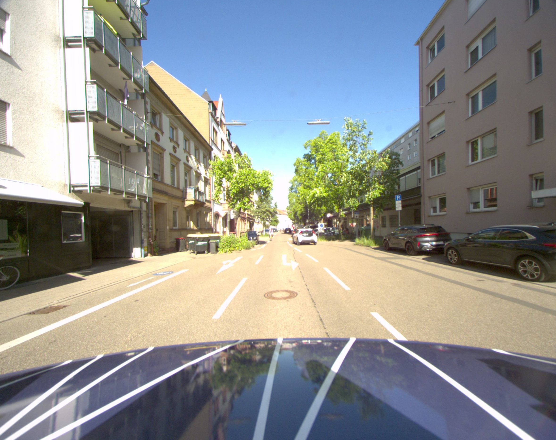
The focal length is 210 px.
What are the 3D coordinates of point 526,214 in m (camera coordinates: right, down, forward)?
(11.14, -0.24, 9.53)

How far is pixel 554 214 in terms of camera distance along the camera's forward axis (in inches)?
336

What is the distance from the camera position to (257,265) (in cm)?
994

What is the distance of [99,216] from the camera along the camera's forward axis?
12622 mm

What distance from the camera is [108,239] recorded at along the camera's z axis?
488 inches

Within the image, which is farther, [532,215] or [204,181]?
[204,181]

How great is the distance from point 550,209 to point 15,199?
18.1 m

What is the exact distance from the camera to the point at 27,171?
283 inches

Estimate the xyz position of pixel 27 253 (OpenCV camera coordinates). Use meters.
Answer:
(-8.03, 1.08, 6.94)

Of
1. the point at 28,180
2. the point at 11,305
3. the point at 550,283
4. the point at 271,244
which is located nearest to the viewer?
the point at 11,305

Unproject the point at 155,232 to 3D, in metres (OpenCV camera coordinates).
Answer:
(-8.51, 0.88, 15.09)

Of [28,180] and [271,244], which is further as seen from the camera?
[271,244]

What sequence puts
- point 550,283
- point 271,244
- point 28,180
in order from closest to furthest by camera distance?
1. point 550,283
2. point 28,180
3. point 271,244

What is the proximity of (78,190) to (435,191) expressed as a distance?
794 inches

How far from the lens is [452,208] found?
13.7 m

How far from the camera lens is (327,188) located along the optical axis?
74.7 ft

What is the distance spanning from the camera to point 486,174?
37.7 ft

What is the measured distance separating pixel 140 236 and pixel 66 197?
14.6ft

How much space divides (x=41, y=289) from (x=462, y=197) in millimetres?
19861

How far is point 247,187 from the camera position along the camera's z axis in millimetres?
16797

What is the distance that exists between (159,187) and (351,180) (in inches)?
581

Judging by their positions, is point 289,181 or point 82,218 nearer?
point 82,218

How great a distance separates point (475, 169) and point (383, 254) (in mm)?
6937
